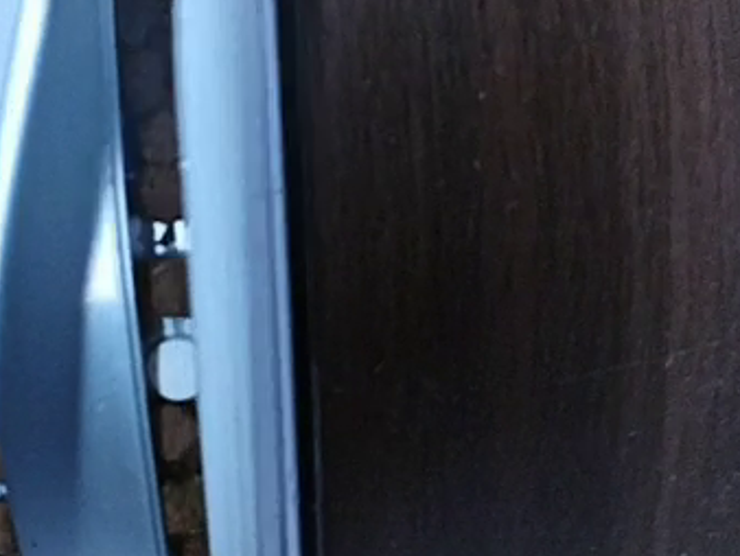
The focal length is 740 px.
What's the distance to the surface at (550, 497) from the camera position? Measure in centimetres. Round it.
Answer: 10
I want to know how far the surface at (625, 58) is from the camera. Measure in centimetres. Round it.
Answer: 9
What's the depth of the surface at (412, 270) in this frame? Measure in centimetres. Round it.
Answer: 9
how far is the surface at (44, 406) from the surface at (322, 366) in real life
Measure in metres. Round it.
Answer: 0.04
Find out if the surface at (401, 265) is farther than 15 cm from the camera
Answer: nope
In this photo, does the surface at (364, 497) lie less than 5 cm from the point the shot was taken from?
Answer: nope
